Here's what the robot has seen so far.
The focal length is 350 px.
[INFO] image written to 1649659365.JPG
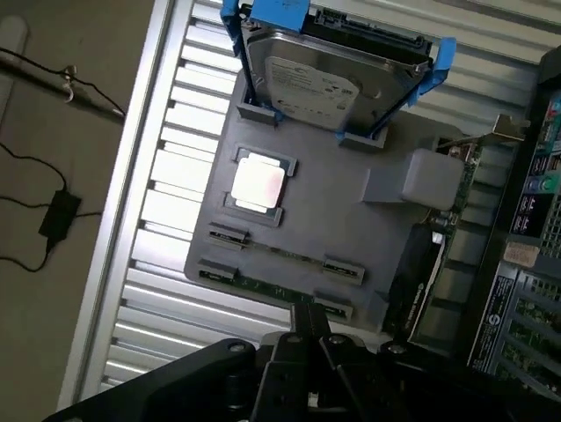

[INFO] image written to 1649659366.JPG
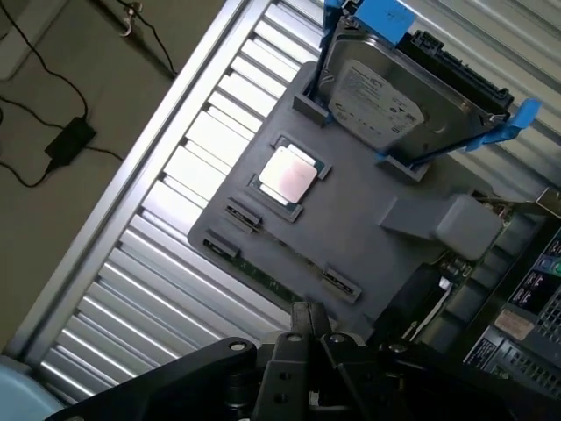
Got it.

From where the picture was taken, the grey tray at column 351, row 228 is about 0.323 meters away.
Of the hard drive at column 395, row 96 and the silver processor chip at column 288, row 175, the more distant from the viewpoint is the silver processor chip.
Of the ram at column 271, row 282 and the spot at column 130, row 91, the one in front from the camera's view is the ram at column 271, row 282.
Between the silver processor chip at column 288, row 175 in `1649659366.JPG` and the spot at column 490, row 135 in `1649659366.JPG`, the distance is 0.163 meters.
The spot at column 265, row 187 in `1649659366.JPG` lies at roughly 0.311 meters from the camera.
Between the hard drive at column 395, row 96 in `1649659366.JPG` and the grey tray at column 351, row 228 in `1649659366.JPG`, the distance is 0.143 meters.
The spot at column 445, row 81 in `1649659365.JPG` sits 0.326 meters from the camera.
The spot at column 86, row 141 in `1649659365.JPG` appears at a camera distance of 1.173 meters.
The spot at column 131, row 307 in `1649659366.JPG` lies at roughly 0.338 meters from the camera.
